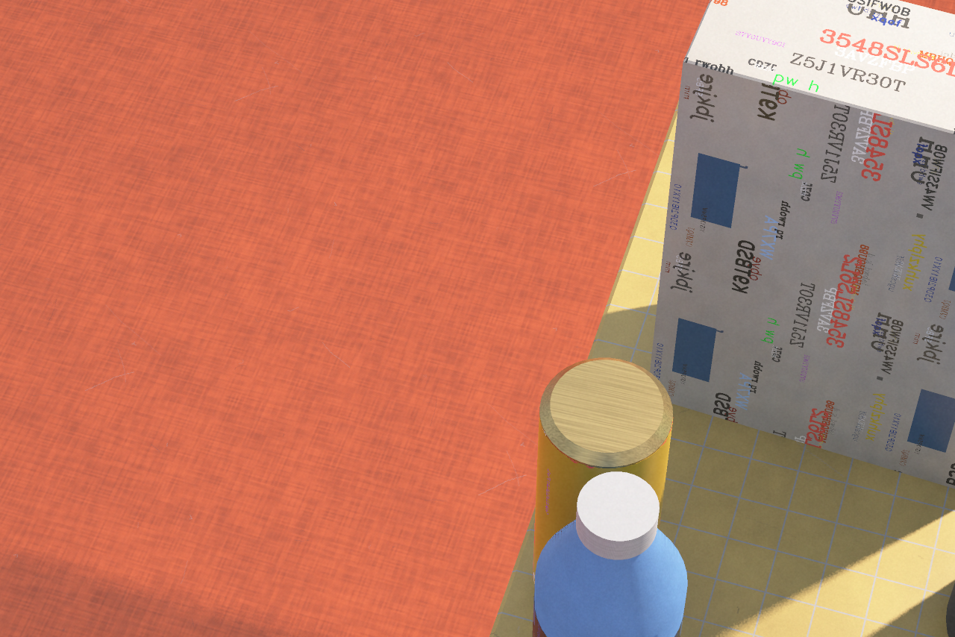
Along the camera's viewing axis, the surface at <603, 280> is 2.18 m out.
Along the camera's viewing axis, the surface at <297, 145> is 2.29 m out.
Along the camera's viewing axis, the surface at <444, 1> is 2.41 m out.
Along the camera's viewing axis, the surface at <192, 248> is 2.21 m out.
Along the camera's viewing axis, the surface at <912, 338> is 0.95 m out.
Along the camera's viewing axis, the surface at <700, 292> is 0.98 m out.
